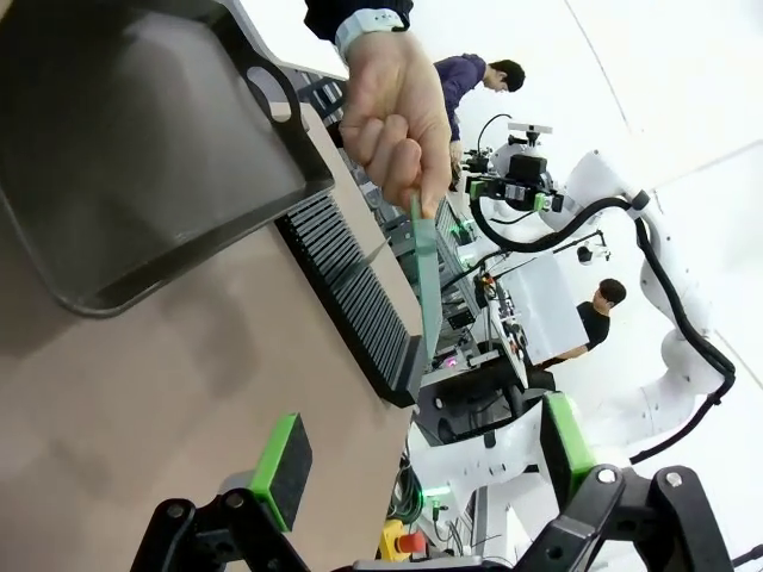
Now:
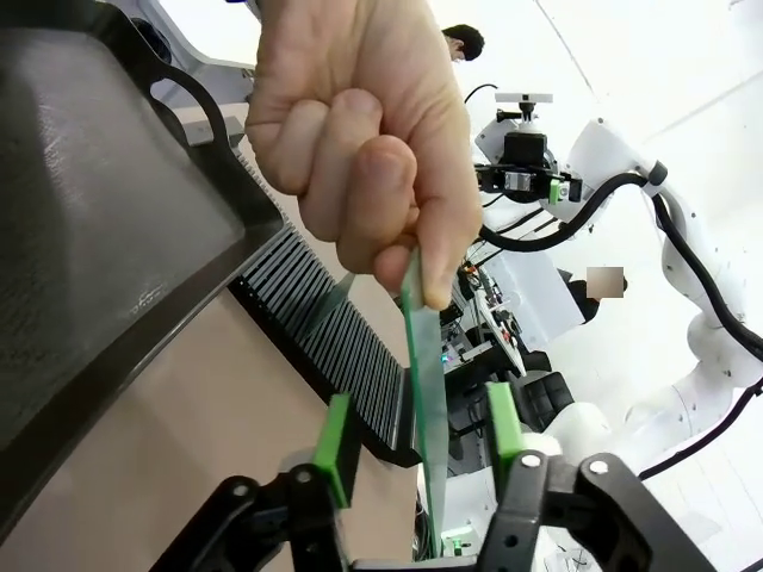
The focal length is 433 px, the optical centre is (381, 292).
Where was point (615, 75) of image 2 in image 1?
[651, 113]
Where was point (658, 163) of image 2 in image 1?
[642, 192]
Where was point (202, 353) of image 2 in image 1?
[264, 280]
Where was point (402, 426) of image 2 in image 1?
[402, 375]
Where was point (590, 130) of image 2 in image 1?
[586, 159]
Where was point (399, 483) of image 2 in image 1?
[393, 422]
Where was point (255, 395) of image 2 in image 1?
[296, 319]
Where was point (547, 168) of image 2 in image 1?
[542, 185]
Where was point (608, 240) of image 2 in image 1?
[625, 271]
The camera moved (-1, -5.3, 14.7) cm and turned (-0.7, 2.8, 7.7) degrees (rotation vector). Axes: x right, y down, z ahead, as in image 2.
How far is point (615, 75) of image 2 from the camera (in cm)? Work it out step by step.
Same point in image 1: (651, 113)
Lens distortion: too large to triangulate
Estimated depth ≈ 291.3 cm
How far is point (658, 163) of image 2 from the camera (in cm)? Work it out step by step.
Same point in image 1: (642, 192)
Lens distortion: too large to triangulate
Estimated depth ≈ 53.7 cm
